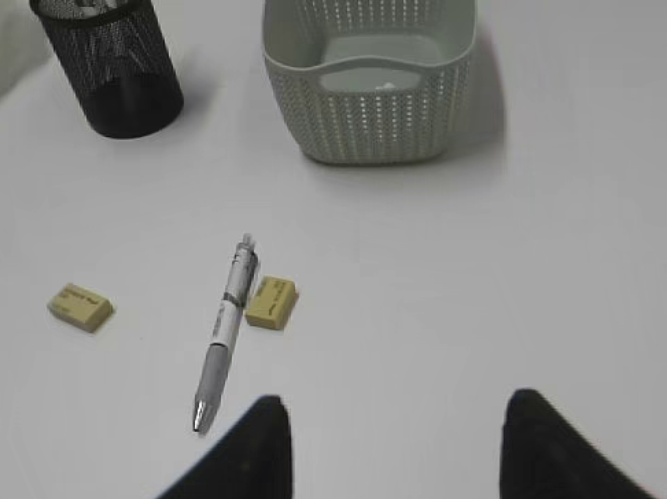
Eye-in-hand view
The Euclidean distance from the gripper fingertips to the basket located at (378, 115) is 36.3 cm.
